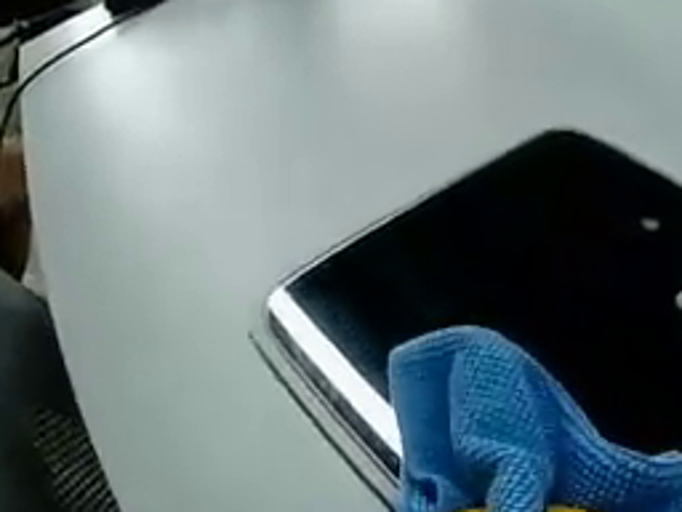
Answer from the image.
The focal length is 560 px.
Pixel (544,148) and pixel (337,134): which is further from the camera?
Answer: pixel (337,134)
distance camera pixel (358,260)
I need it in inches. Round it. Digits only.
Answer: 8
Can you tell if pixel (654,68) is more than 20 inches away from the camera? (Y/N)
Answer: N
How far does pixel (201,350) lie from the point of view of this shot? I need it in inches. Round it. Digits only.
Answer: 7
Say the depth of pixel (94,132). I need it in inches. Round it. Digits only.
Answer: 13
Pixel (46,388) is how far from the camera? I need it in inches. Round it. Digits only.
Answer: 8
